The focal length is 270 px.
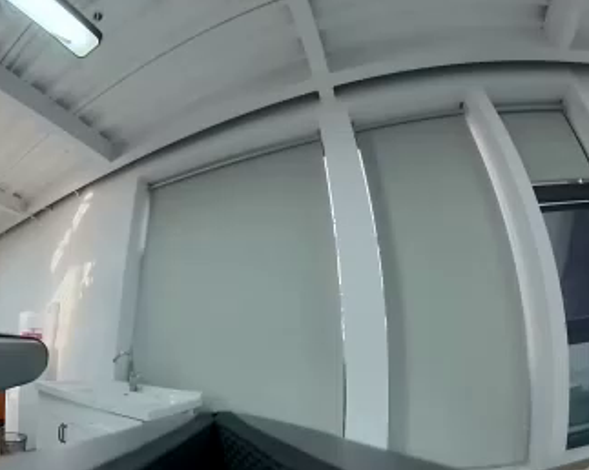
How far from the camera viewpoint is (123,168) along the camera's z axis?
2328mm

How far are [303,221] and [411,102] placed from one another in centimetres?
109.4

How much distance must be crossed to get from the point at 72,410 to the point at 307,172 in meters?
2.117

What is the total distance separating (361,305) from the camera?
1419 mm

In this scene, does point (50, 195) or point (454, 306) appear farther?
point (50, 195)

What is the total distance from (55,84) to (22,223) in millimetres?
2662

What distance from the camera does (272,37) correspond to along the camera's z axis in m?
1.660

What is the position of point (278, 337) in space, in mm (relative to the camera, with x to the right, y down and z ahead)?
(-80, 606, 1578)

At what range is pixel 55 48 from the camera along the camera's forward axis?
127.4 cm

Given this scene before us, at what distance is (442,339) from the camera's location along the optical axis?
4.548 feet

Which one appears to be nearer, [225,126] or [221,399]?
[221,399]

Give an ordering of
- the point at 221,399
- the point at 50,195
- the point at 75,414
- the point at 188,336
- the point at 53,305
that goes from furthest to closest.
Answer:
the point at 50,195
the point at 53,305
the point at 188,336
the point at 221,399
the point at 75,414

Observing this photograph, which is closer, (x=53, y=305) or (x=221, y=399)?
(x=221, y=399)

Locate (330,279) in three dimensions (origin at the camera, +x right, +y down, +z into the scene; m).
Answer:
(0.217, 0.257, 1.647)

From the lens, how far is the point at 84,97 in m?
1.692

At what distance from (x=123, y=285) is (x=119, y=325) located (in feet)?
1.043

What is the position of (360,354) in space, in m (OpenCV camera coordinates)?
(0.343, 0.572, 1.319)

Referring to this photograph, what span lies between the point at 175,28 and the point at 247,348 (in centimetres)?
206.5

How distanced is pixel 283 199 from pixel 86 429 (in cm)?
185.4

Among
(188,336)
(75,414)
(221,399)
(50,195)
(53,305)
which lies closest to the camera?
(75,414)

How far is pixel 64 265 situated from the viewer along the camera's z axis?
2.121m

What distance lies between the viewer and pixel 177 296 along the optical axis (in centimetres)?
183.9

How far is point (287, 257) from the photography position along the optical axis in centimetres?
176.1
